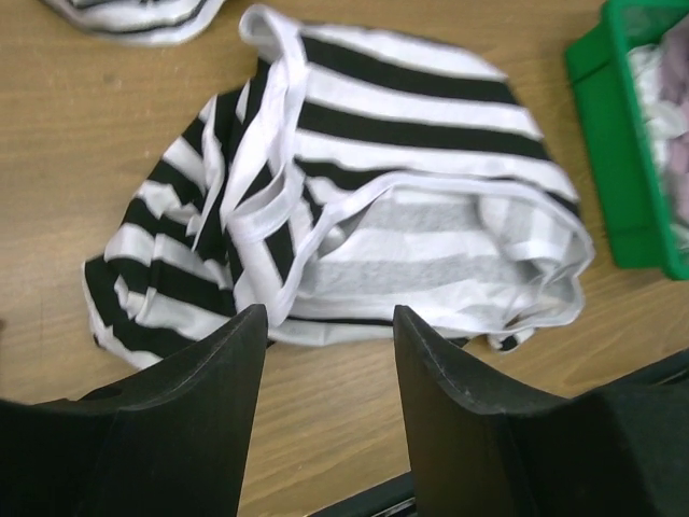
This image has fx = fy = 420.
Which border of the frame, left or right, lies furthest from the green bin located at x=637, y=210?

left

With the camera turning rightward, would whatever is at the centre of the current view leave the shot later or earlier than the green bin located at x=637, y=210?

earlier

